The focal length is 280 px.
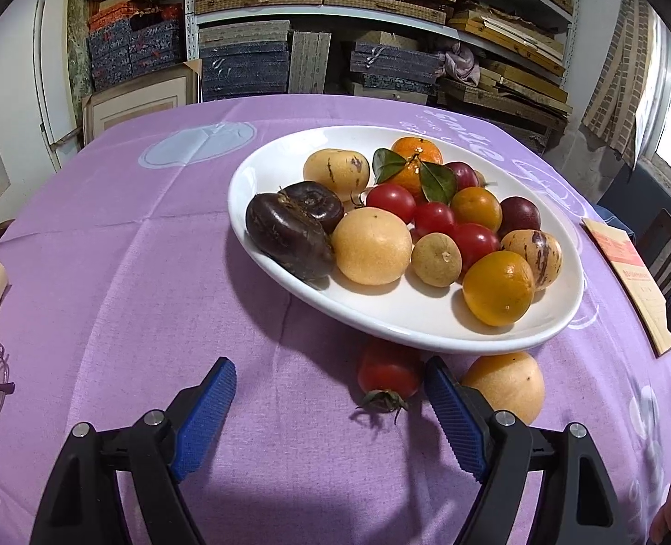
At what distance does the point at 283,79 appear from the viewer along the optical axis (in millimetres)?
1039

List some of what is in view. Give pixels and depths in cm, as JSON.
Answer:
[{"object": "white oval plate", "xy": [421, 335], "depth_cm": 9.4}, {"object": "green calyx", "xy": [382, 401], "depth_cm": 10.5}, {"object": "purple tablecloth", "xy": [144, 270], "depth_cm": 16.3}]

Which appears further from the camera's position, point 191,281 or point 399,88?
point 399,88

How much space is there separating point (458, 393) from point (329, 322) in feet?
0.263

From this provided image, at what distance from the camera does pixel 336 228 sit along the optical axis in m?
0.144

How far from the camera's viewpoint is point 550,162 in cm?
129.8

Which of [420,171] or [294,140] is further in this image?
[294,140]

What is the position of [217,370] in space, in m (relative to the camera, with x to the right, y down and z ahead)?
(-0.045, 0.038, 0.097)

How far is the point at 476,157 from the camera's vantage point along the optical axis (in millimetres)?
255

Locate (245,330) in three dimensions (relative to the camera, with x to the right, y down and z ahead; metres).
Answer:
(-0.047, 0.030, 0.141)

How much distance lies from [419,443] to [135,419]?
0.447ft

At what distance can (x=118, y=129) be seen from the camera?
419 millimetres

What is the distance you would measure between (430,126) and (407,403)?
476 millimetres

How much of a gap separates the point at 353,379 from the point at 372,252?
0.201 feet

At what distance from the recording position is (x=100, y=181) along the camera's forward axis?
25.5cm

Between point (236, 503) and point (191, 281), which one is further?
point (191, 281)

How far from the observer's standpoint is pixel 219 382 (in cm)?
9.4

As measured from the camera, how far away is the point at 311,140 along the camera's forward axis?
0.783ft
